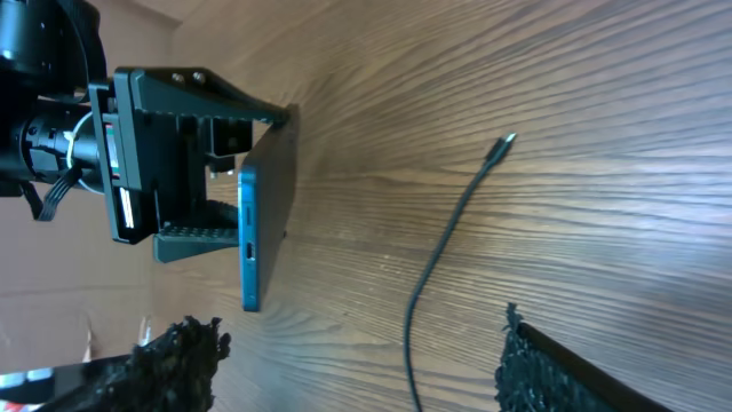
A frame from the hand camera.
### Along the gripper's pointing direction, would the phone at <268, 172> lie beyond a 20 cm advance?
no

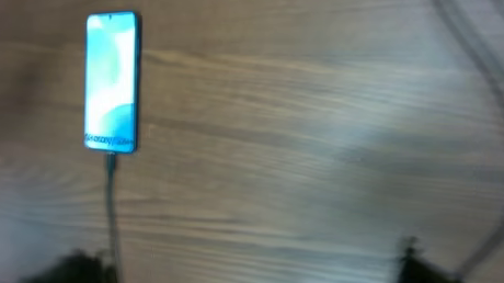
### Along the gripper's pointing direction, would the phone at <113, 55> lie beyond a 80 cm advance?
no

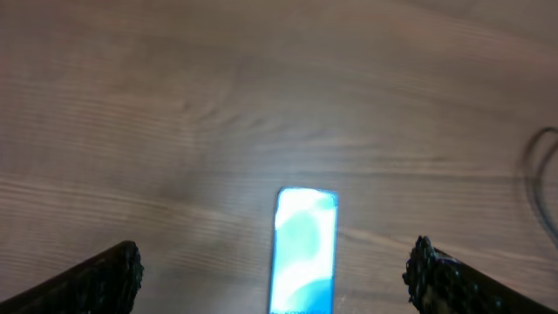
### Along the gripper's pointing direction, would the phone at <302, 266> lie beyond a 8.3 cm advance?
yes

